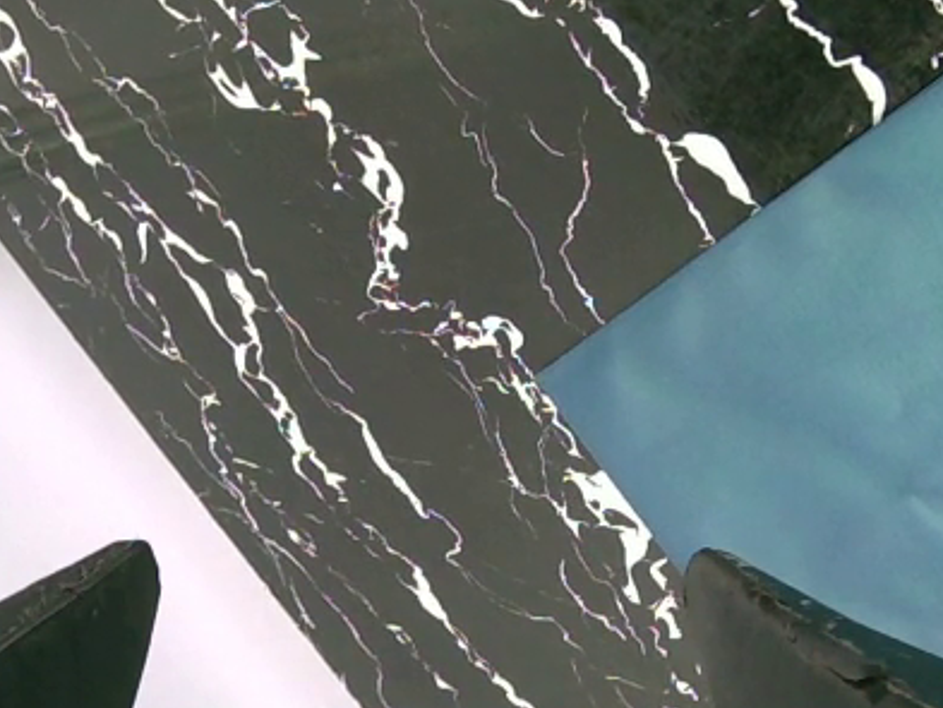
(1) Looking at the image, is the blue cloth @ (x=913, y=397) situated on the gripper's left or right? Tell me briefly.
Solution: My answer: right.
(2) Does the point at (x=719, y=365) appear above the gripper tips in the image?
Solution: Yes.
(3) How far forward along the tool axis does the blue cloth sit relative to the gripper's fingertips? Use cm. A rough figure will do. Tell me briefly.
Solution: Approx. 10cm.
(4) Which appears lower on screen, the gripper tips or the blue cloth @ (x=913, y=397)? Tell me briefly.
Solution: The gripper tips are lower in the photo.
